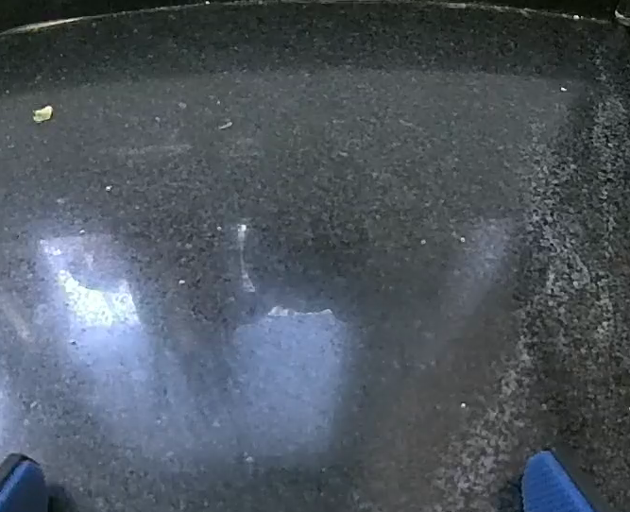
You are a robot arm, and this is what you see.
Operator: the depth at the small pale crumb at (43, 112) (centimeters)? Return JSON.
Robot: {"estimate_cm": 18.8}
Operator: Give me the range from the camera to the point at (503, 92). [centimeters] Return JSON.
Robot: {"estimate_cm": 19.9}
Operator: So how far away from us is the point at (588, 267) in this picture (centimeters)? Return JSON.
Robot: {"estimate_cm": 15.0}
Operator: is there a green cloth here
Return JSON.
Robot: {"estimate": false}
